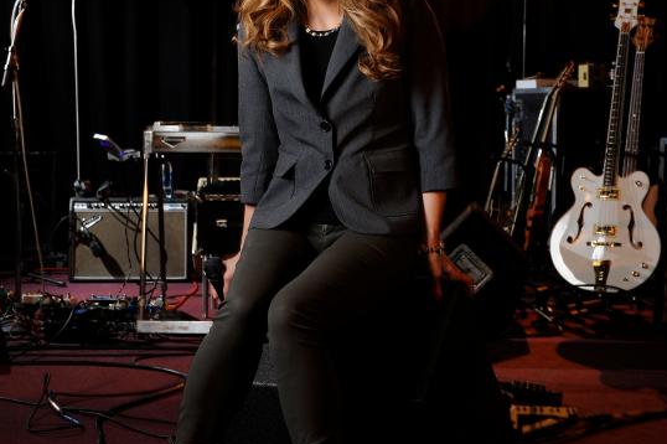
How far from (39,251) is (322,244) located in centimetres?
367

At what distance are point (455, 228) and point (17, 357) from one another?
5.86 ft

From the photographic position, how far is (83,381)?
3.27 m

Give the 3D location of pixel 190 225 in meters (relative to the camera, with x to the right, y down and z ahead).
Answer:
(-0.83, 0.02, 5.34)

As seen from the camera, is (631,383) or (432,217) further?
(631,383)

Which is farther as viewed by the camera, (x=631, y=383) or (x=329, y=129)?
(x=631, y=383)

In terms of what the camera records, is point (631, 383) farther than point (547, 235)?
No

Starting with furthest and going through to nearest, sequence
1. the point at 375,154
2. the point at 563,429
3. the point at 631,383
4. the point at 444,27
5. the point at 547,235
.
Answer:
the point at 444,27 → the point at 547,235 → the point at 631,383 → the point at 563,429 → the point at 375,154

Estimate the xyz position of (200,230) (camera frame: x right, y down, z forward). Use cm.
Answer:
(-69, 4, 475)

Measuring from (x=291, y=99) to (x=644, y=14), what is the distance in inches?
133

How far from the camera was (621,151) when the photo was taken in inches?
170

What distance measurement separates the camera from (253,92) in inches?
82.2

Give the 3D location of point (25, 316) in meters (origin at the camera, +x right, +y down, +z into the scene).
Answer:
(-1.33, 0.41, 4.00)

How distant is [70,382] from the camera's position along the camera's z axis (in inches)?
128

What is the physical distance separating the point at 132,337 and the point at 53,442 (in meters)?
1.38

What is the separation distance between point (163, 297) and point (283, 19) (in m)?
2.37

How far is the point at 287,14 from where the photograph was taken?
2030 mm

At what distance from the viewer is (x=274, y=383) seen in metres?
2.06

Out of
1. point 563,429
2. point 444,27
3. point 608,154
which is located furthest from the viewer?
point 444,27

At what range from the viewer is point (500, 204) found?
5.48m

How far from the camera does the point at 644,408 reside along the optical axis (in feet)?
9.82

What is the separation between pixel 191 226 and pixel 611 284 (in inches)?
97.0

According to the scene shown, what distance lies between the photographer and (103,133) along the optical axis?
6257 millimetres
